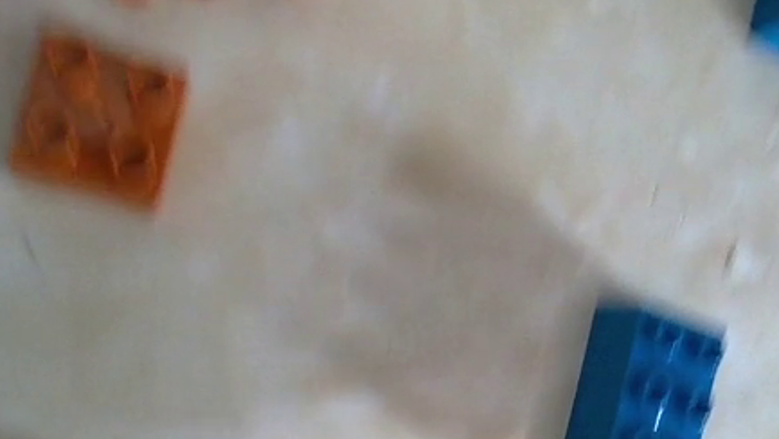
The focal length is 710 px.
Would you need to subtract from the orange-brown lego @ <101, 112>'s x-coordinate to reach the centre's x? No
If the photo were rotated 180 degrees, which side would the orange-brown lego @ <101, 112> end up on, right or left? Right
